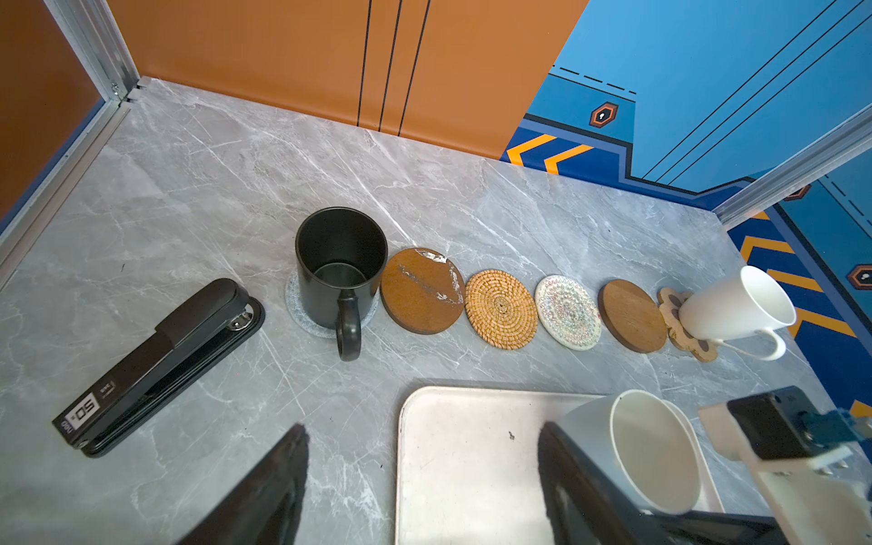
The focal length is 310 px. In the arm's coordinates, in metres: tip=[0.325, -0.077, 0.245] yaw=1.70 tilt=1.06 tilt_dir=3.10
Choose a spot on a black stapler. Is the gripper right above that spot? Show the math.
Black stapler: at (213, 322)
Going straight down, the gripper lands at: (350, 468)
Gap right in the image ≈ -0.131 m
Gap up in the image ≈ 0.099 m
Image right, in the arm's axes = (cos(yaw), sin(yaw)) = (cos(1.70), sin(1.70)) = (-0.129, 0.992)
Image up, in the arm's axes = (-sin(yaw), cos(yaw)) = (-0.992, -0.129)
Move = gap right × image right + gap up × image up = -0.131 × (-0.129, 0.992) + 0.099 × (-0.992, -0.129) = (-0.081, -0.143) m
Goal = tip + move = (0.325, -0.077) + (-0.081, -0.143) = (0.244, -0.220) m
Length of the move = √((-0.081)² + (-0.143)²) = 0.164 m
Lined up (within 0.02 m)? 0.164 ≥ 0.02, so no
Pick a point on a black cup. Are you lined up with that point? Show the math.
Black cup: at (340, 245)
Going straight down, the gripper lands at: (350, 468)
Gap right in the image ≈ -0.038 m
Gap up in the image ≈ 0.194 m
Image right, in the arm's axes = (cos(yaw), sin(yaw)) = (cos(1.70), sin(1.70)) = (-0.129, 0.992)
Image up, in the arm's axes = (-sin(yaw), cos(yaw)) = (-0.992, -0.129)
Move = gap right × image right + gap up × image up = -0.038 × (-0.129, 0.992) + 0.194 × (-0.992, -0.129) = (-0.188, -0.063) m
Goal = tip + move = (0.325, -0.077) + (-0.188, -0.063) = (0.137, -0.140) m
Length of the move = √((-0.188)² + (-0.063)²) = 0.198 m
Lined up (within 0.02 m)? 0.198 ≥ 0.02, so no
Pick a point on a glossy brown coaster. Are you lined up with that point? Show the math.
Glossy brown coaster: at (422, 280)
Going straight down, the gripper lands at: (350, 468)
Gap right in the image ≈ 0.066 m
Gap up in the image ≈ 0.188 m
Image right, in the arm's axes = (cos(yaw), sin(yaw)) = (cos(1.70), sin(1.70)) = (-0.129, 0.992)
Image up, in the arm's axes = (-sin(yaw), cos(yaw)) = (-0.992, -0.129)
Move = gap right × image right + gap up × image up = 0.066 × (-0.129, 0.992) + 0.188 × (-0.992, -0.129) = (-0.195, 0.041) m
Goal = tip + move = (0.325, -0.077) + (-0.195, 0.041) = (0.130, -0.036) m
Length of the move = √((-0.195)² + 0.041²) = 0.199 m
Lined up (within 0.02 m)? 0.199 ≥ 0.02, so no
